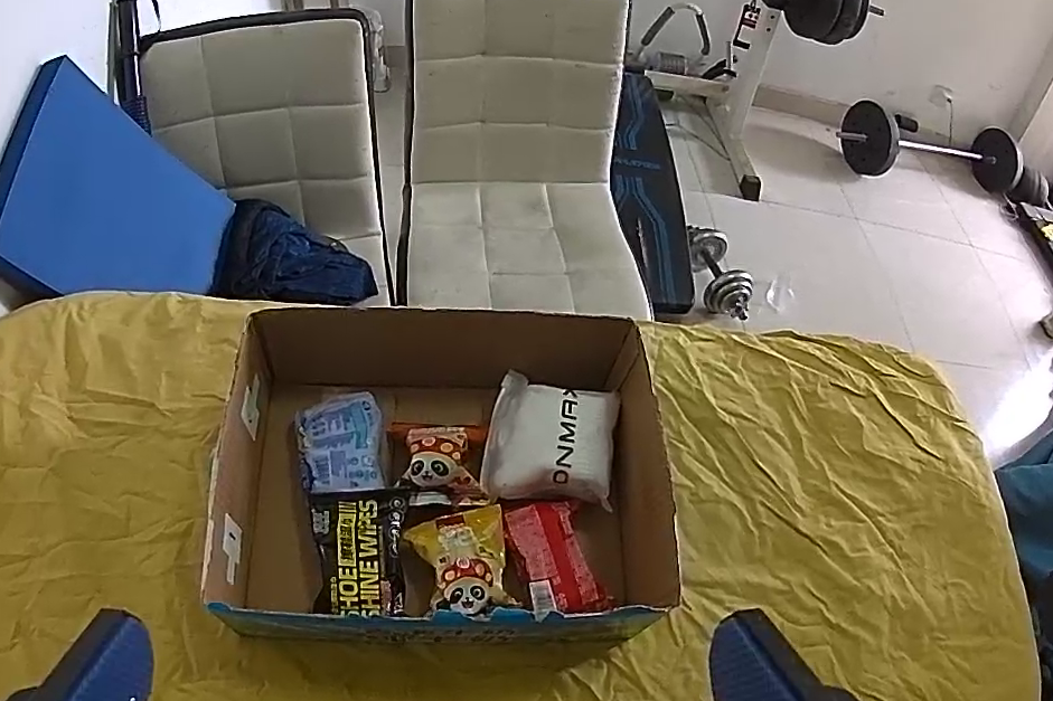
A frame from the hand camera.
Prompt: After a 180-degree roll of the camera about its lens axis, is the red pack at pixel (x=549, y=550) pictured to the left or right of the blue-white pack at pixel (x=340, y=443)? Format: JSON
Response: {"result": "left"}

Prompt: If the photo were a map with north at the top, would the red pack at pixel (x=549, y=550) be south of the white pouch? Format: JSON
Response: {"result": "yes"}

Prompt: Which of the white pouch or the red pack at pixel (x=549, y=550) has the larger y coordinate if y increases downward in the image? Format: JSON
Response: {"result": "the red pack"}

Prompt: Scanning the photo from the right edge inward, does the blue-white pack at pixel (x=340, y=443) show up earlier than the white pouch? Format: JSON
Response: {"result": "no"}

